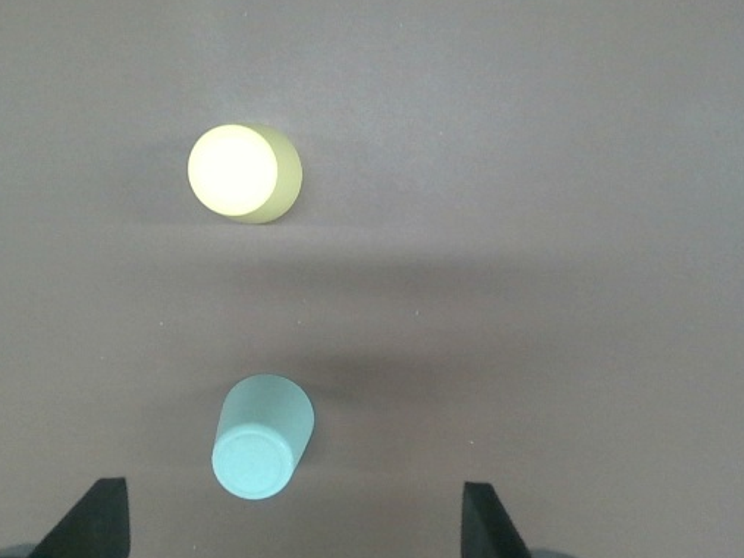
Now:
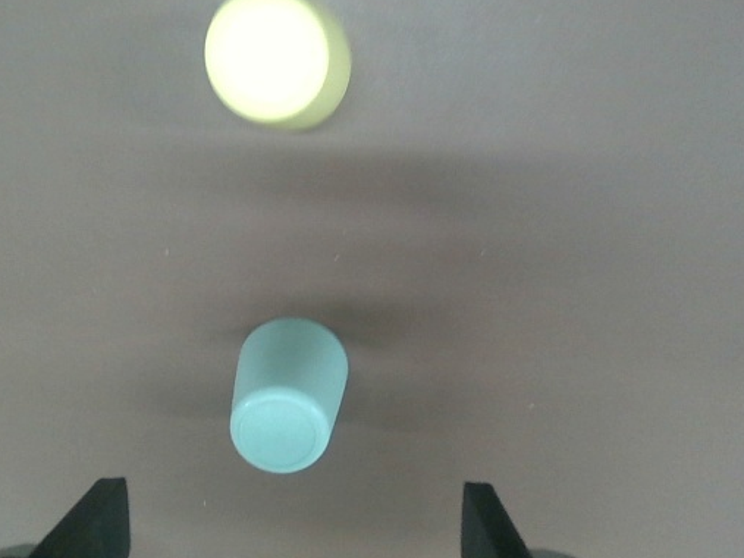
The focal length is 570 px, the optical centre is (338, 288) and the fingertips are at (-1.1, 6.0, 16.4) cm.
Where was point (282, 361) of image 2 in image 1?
[256, 404]
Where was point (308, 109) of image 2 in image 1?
[266, 206]
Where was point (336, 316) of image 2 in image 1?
[304, 372]
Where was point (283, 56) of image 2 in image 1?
[244, 170]
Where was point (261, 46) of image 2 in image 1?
[228, 164]
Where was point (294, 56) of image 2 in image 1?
[251, 170]
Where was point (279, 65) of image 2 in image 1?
[241, 176]
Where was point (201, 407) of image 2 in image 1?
[188, 452]
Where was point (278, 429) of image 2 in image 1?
[251, 459]
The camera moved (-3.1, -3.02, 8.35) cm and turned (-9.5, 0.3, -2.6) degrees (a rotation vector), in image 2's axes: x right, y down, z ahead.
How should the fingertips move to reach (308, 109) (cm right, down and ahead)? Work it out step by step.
In image 1: (266, 206)
Lens distortion: small
With the camera's turn undone = (266, 206) rotated by (9.5, -0.3, 2.6) degrees = (266, 103)
Disparity in x = 266 - 308 = -42 px
Pixels from centre = 266 - 338 = -72 px
Depth = (focal length · move right - pixels from centre · move ahead) / disparity = (570 · (-3.1) - (-72) · 8.35) / (-42) = (-1767 - (-601.2)) / (-42) = -1165.8 / (-42) = 27.8 cm
Right of the camera = (x - centre x) · depth / focal length = (308 - 338) · 27.8 / 570 = -1.5 cm
Down from the camera = (y - centre y) · depth / focal length = (109 - 288) · 27.8 / 570 = -8.7 cm
From the fingertips = (right, down, depth) - fingertips = (-1.5, -8.7, 27.8) - (-1.1, 6.0, 16.4) = (-0.4, -14.7, 11.4) cm
Would the fingertips close on that exact spot? no
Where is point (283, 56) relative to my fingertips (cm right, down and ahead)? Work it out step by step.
In image 1: (244, 170)
Lens distortion: small
With the camera's turn undone = (244, 170) rotated by (9.5, -0.3, 2.6) degrees = (244, 62)
Disparity in x = 244 - 283 = -39 px
Pixels from centre = 244 - 338 = -94 px
Depth = (focal length · move right - pixels from centre · move ahead) / disparity = (570 · (-3.1) - (-94) · 8.35) / (-39) = (-1767 - (-784.9)) / (-39) = -982.1 / (-39) = 25.2 cm
Right of the camera = (x - centre x) · depth / focal length = (283 - 338) · 25.2 / 570 = -2.4 cm
Down from the camera = (y - centre y) · depth / focal length = (56 - 288) · 25.2 / 570 = -10.3 cm
From the fingertips = (right, down, depth) - fingertips = (-2.4, -10.3, 25.2) - (-1.1, 6.0, 16.4) = (-1.3, -16.3, 8.8) cm
Would the fingertips close on that exact spot? no
